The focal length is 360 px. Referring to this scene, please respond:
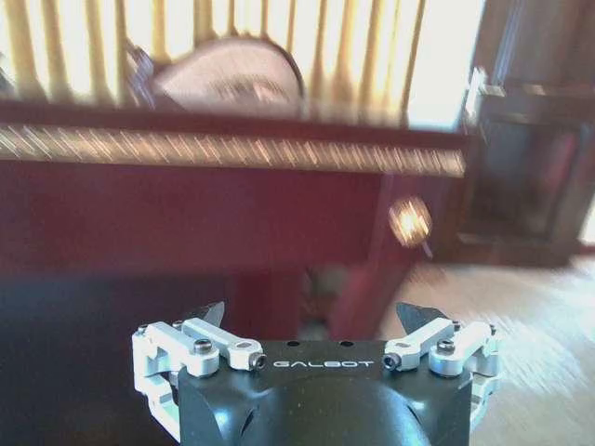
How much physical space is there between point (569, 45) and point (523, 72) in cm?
20.8

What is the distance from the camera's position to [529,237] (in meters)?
1.912

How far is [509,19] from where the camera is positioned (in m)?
1.489

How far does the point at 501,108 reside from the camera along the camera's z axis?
159.7 cm

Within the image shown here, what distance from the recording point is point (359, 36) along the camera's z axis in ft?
5.874

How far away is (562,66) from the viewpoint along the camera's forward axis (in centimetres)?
155.2

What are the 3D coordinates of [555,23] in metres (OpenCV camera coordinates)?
(1.090, -0.840, 1.507)

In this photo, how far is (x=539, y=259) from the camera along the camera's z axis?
6.385 feet

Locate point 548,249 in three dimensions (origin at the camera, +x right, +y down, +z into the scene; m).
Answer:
(1.367, 0.132, 1.932)

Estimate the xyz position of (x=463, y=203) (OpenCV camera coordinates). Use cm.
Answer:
(84.3, -10.4, 180.2)

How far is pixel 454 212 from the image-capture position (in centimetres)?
184.0

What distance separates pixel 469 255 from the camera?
6.223 ft

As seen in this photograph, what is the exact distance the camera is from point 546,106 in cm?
160.1
